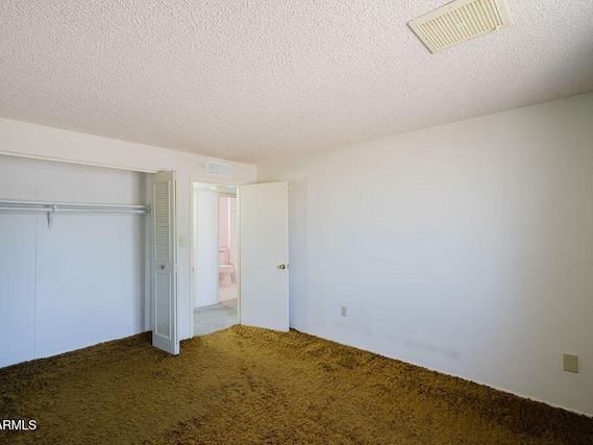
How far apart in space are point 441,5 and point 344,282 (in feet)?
9.29

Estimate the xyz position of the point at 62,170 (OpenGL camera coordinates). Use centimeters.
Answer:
(-259, 58, -336)

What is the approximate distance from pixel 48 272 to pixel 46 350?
2.70 feet

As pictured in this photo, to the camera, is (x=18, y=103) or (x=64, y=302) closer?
(x=18, y=103)

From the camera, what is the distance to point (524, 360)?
8.12ft

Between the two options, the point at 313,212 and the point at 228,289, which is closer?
the point at 313,212

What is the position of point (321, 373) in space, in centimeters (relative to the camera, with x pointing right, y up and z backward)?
(24, -144, -292)

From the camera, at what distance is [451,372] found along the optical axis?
112 inches

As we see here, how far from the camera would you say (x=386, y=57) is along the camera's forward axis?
5.64ft

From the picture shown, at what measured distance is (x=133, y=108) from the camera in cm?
239

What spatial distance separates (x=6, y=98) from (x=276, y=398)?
9.93 feet

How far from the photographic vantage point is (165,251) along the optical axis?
3449 millimetres

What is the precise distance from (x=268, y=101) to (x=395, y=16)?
112 centimetres

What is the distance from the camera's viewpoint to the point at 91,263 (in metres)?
3.57

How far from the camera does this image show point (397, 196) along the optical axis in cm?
320

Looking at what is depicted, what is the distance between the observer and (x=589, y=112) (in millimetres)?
2235

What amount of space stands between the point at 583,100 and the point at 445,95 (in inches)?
39.6

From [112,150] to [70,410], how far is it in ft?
7.79

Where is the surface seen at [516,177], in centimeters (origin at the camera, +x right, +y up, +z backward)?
(179, 37, -252)

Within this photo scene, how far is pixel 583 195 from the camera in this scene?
7.40ft

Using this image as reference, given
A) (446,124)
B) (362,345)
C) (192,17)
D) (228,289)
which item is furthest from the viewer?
(228,289)

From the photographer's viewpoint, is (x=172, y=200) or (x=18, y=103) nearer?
(x=18, y=103)

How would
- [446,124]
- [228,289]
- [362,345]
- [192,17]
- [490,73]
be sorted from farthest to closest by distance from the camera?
[228,289], [362,345], [446,124], [490,73], [192,17]
